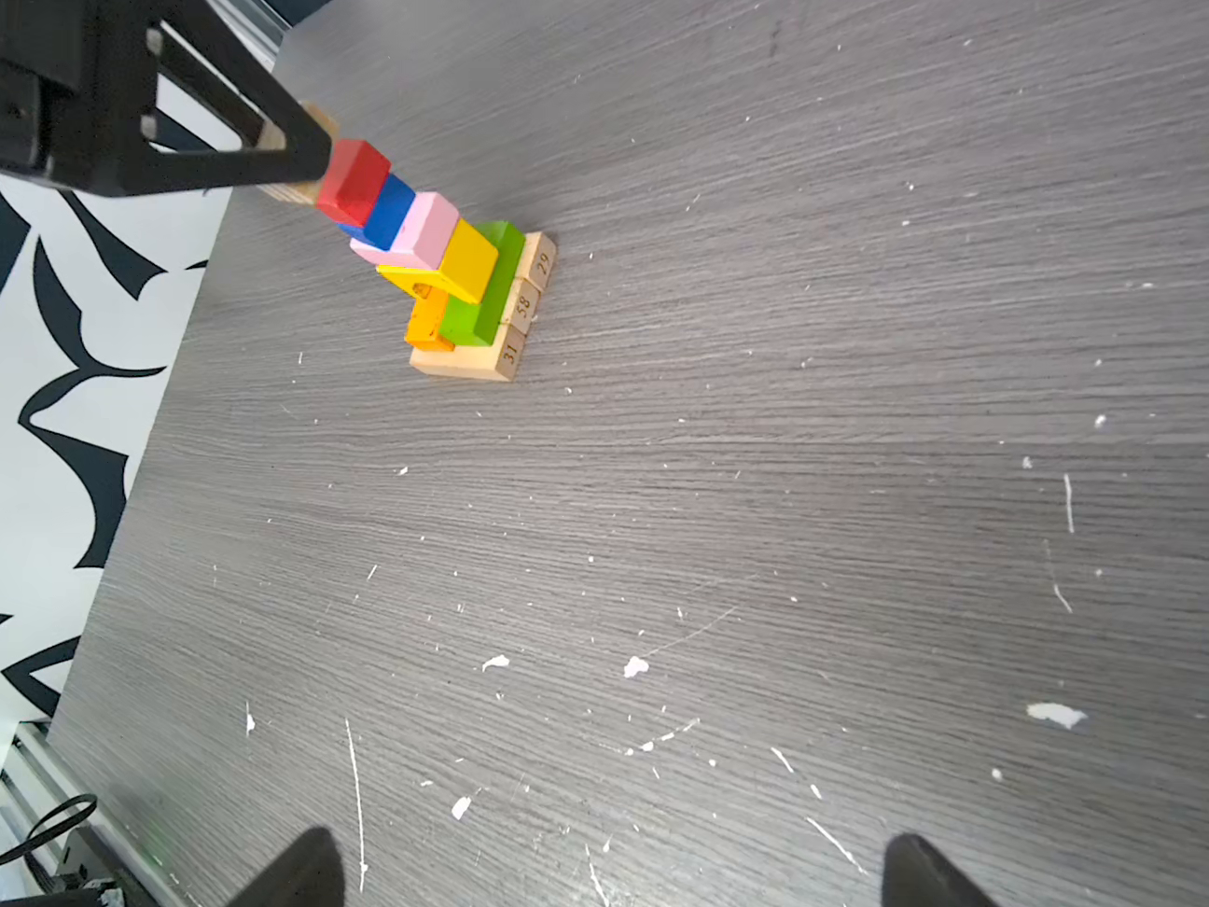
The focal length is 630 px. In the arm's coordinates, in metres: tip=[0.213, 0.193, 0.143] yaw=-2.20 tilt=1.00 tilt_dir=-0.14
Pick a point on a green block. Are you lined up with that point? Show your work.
Green block: at (472, 323)
Going straight down, the gripper lands at: (853, 807)
Error right in the image ≈ -0.147 m
Error up in the image ≈ 0.205 m
Image right, in the arm's axes = (cos(yaw), sin(yaw)) = (cos(-2.20), sin(-2.20)) = (-0.589, -0.808)
Image up, in the arm's axes = (-sin(yaw), cos(yaw)) = (0.808, -0.589)
Move = error right × image right + error up × image up = -0.147 × (-0.589, -0.808) + 0.205 × (0.808, -0.589) = (0.252, -0.002) m
New position = tip + move = (0.213, 0.193) + (0.252, -0.002) = (0.465, 0.191) m
Distance to move = √(0.252² + (-0.002)²) = 0.252 m
Lined up (within 0.02 m)? 0.252 ≥ 0.02, so no
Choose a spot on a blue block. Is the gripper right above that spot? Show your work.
Blue block: at (379, 230)
Going straight down, the gripper lands at: (853, 807)
Error right in the image ≈ -0.148 m
Error up in the image ≈ 0.220 m
Image right, in the arm's axes = (cos(yaw), sin(yaw)) = (cos(-2.20), sin(-2.20)) = (-0.589, -0.808)
Image up, in the arm's axes = (-sin(yaw), cos(yaw)) = (0.808, -0.589)
Move = error right × image right + error up × image up = -0.148 × (-0.589, -0.808) + 0.220 × (0.808, -0.589) = (0.265, -0.010) m
New position = tip + move = (0.213, 0.193) + (0.265, -0.010) = (0.478, 0.183) m
Distance to move = √(0.265² + (-0.010)²) = 0.265 m
Lined up (within 0.02 m)? 0.265 ≥ 0.02, so no
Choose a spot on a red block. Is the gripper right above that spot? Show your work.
Red block: at (354, 179)
Going straight down, the gripper lands at: (853, 807)
Error right in the image ≈ -0.143 m
Error up in the image ≈ 0.231 m
Image right, in the arm's axes = (cos(yaw), sin(yaw)) = (cos(-2.20), sin(-2.20)) = (-0.589, -0.808)
Image up, in the arm's axes = (-sin(yaw), cos(yaw)) = (0.808, -0.589)
Move = error right × image right + error up × image up = -0.143 × (-0.589, -0.808) + 0.231 × (0.808, -0.589) = (0.271, -0.021) m
New position = tip + move = (0.213, 0.193) + (0.271, -0.021) = (0.484, 0.172) m
Distance to move = √(0.271² + (-0.021)²) = 0.272 m
Lined up (within 0.02 m)? 0.272 ≥ 0.02, so no
